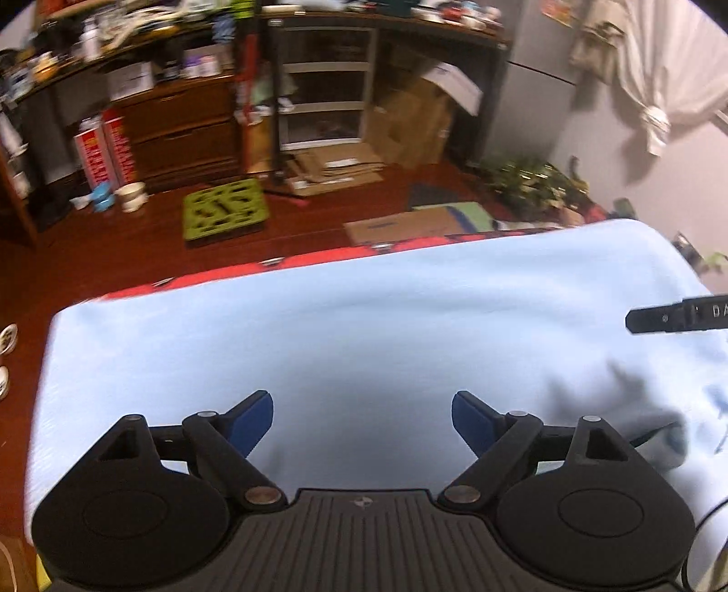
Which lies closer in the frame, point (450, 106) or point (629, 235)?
point (629, 235)

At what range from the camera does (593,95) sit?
1.170 meters

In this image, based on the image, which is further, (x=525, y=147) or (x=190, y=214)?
(x=525, y=147)

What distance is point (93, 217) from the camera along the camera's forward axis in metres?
1.154

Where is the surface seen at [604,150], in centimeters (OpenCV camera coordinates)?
(124.7, -87.2, 126.9)

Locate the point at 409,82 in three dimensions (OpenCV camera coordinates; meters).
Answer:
(0.205, -1.078, 1.263)

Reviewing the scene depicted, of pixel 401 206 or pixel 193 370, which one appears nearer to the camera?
pixel 193 370

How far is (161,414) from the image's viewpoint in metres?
0.222

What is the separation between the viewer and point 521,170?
1402 millimetres

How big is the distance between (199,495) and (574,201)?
6.179 ft

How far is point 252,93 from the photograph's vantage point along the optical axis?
1.050 meters

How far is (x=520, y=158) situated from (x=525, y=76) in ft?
1.610

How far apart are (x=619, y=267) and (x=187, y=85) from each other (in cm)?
145.8

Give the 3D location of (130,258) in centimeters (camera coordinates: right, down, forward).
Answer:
(-86.4, -21.7, 101.4)

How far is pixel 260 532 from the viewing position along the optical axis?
50 millimetres

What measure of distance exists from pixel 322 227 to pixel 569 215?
44.19 inches

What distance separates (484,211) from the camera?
4.398 ft

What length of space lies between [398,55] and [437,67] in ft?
0.707

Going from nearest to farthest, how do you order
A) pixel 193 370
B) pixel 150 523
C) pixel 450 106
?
pixel 150 523 < pixel 193 370 < pixel 450 106

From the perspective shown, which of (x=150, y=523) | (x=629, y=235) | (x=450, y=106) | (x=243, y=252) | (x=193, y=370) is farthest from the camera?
(x=450, y=106)

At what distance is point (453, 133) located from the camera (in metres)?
1.523

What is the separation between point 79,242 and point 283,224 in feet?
3.141

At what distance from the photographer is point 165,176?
4.061 feet
